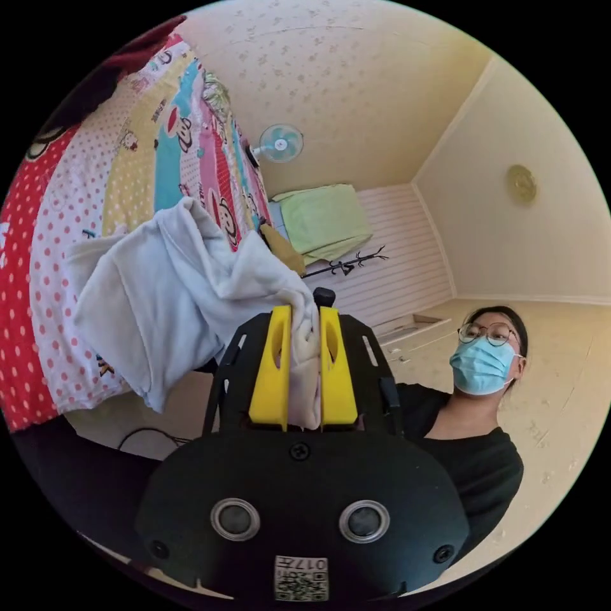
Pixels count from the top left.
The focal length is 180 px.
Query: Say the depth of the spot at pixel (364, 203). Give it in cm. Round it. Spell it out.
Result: Two hundred nineteen centimetres
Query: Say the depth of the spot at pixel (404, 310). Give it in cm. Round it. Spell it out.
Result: Two hundred thirty-six centimetres
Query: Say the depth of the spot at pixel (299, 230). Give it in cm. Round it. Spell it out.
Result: One hundred ninety-three centimetres
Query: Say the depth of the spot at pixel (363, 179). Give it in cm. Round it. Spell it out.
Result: One hundred ninety-three centimetres
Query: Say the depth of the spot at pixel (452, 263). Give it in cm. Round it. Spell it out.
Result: Two hundred eight centimetres
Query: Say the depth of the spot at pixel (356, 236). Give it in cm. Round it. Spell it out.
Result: One hundred ninety-six centimetres
